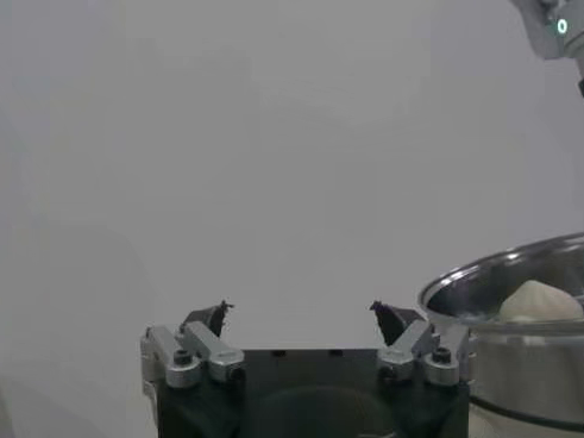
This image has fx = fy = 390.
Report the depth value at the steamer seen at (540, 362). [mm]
264 mm

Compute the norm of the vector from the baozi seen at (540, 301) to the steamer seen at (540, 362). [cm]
15.1 cm

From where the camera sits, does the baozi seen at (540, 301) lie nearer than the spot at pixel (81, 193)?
yes

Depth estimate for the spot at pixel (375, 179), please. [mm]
679 mm

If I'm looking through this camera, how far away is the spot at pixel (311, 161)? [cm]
67.2 cm

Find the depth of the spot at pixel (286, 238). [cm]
67.5 cm

